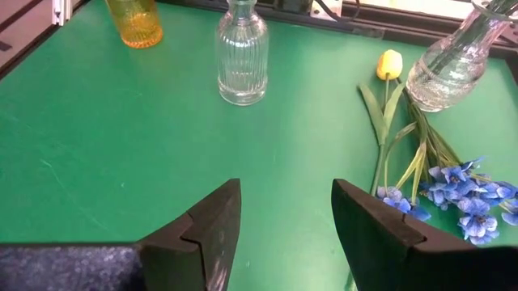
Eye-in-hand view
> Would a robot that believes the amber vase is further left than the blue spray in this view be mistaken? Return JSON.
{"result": "no"}
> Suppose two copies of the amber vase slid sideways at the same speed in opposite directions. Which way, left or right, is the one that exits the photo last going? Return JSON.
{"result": "right"}
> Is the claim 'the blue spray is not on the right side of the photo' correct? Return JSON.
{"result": "no"}
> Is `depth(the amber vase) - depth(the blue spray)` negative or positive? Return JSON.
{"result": "positive"}
